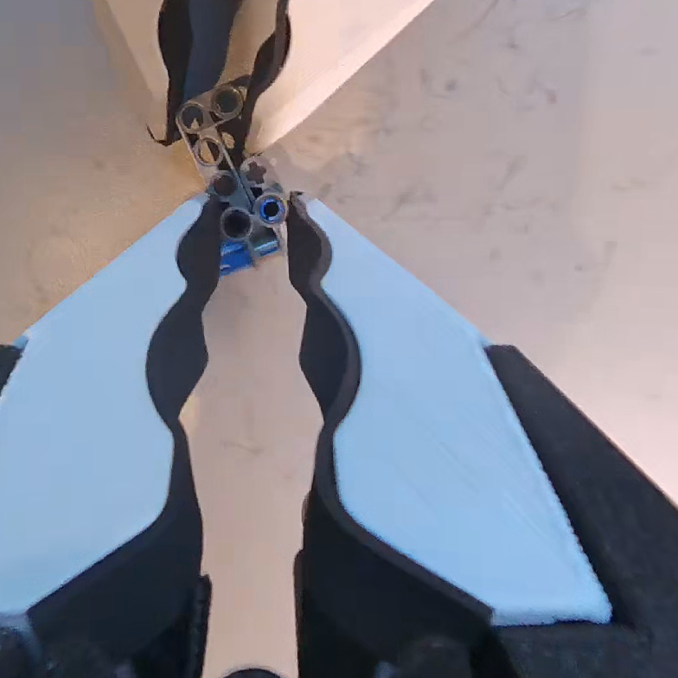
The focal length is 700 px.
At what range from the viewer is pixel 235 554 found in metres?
0.191

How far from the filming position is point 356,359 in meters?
0.094

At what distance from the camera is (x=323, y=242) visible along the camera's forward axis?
11.7 cm

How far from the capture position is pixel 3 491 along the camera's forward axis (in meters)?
0.072
